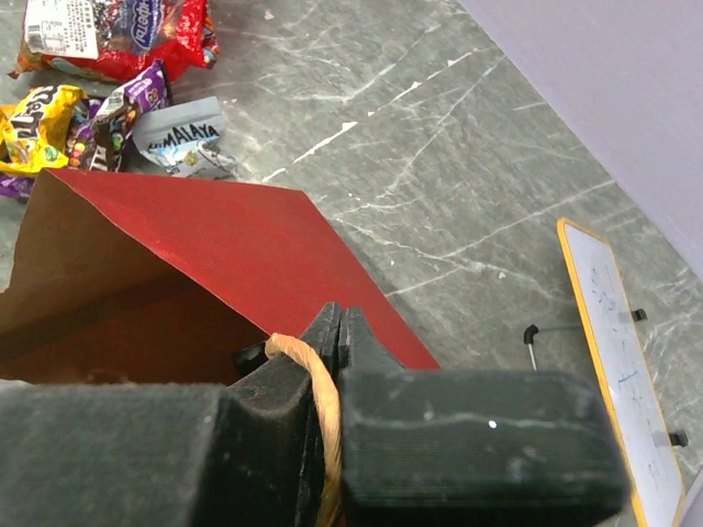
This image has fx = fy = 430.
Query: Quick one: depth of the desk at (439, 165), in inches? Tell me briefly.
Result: From where the picture was taken, the desk at (439, 165) is about 21.5 in away.
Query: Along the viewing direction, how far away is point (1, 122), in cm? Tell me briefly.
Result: Point (1, 122) appears at a camera distance of 40.0 cm.
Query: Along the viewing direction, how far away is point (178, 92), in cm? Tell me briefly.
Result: The camera sees point (178, 92) at a depth of 48.4 cm.
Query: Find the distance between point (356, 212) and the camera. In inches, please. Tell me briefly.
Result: From where the picture was taken, point (356, 212) is about 19.7 in away.
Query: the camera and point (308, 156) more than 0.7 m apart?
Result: no
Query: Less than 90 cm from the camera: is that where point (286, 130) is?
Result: yes
